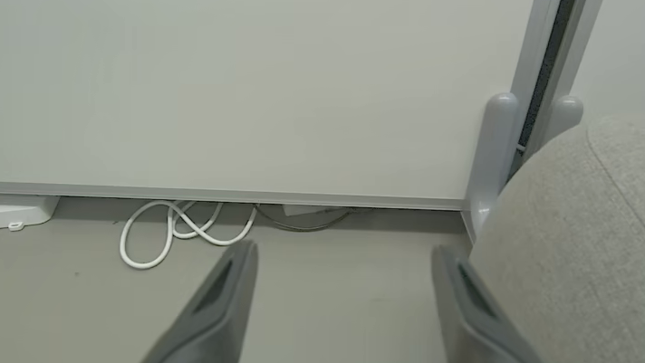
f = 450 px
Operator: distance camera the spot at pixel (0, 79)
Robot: 58.8 cm
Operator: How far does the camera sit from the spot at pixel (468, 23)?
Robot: 50.8 cm
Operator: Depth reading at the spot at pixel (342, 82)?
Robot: 55.6 cm
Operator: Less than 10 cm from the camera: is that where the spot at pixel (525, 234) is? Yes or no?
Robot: No
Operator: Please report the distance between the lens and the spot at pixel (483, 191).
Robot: 61.2 cm
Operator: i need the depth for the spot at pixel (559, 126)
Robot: 55.5 cm
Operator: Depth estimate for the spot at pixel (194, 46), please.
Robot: 54.7 cm
